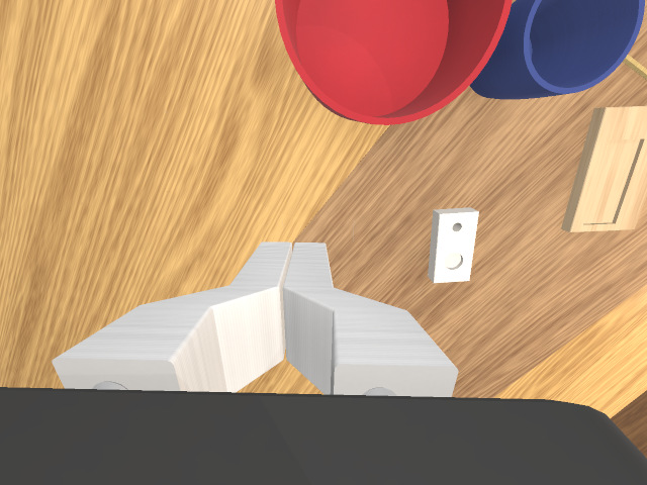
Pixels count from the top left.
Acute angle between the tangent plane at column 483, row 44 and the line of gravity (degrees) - 3 degrees
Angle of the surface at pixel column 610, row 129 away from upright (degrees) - 90 degrees
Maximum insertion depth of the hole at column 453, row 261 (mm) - 4 millimeters
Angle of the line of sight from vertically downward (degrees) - 21 degrees
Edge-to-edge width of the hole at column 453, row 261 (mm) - 16 millimeters
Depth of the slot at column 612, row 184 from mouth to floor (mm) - 3 millimeters
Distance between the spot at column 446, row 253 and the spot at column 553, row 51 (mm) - 154 millimeters
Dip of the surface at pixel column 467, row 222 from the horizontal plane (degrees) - 0 degrees
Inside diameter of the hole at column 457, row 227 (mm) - 8 millimeters
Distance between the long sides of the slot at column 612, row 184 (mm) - 28 millimeters
